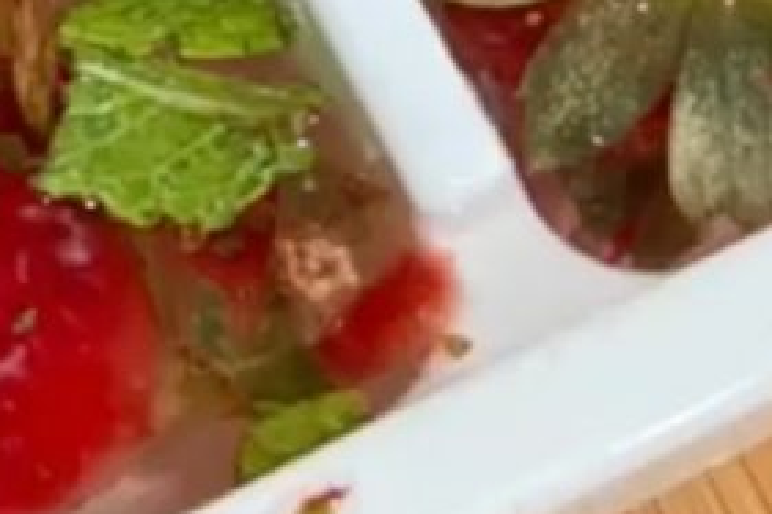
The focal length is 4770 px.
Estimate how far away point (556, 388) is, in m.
0.230
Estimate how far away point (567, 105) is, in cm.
24.5
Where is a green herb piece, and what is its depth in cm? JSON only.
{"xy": [174, 141], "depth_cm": 24.2}
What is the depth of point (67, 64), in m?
0.247
